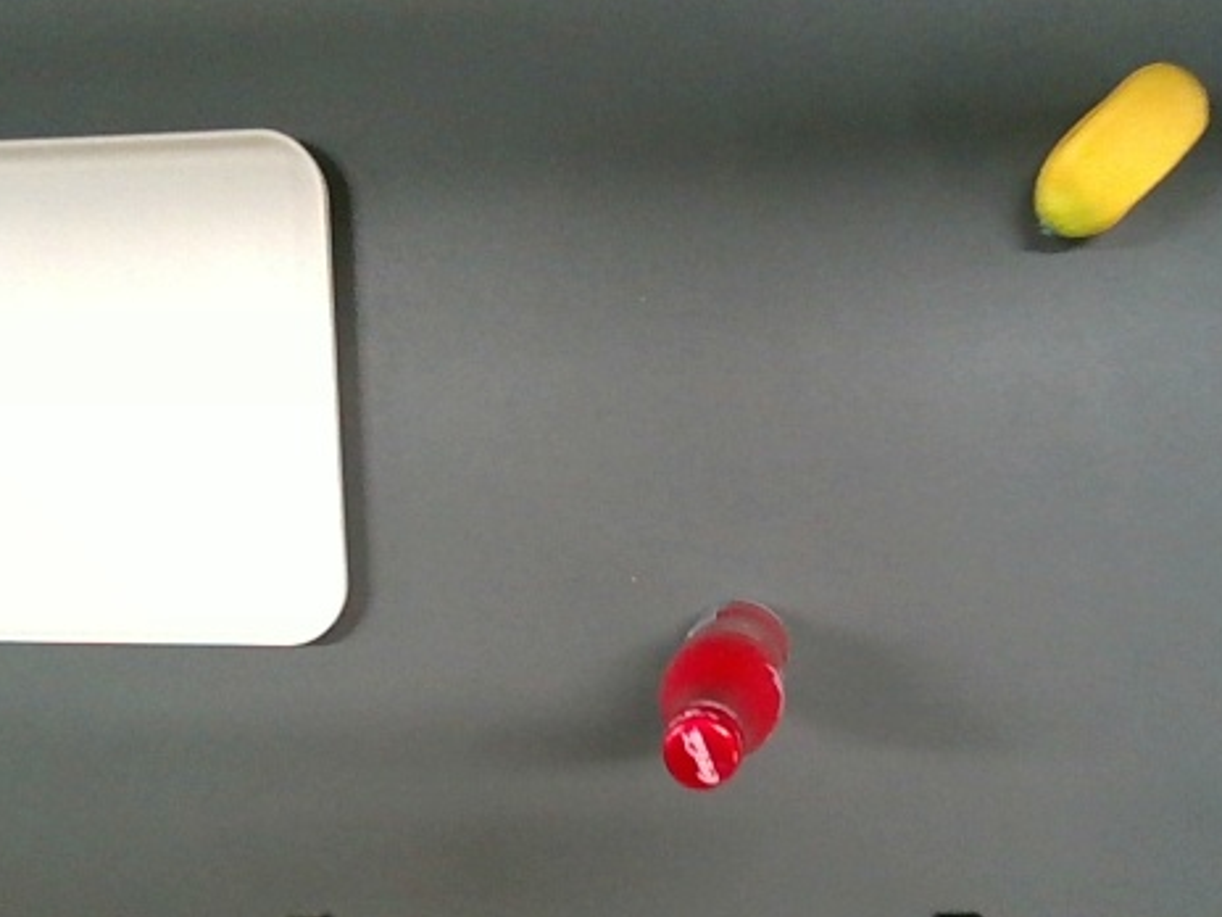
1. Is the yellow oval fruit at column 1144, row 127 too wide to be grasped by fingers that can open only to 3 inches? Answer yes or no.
No.
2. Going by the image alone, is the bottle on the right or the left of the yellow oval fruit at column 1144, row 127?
Left.
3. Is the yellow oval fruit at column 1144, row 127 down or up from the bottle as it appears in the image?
Up.
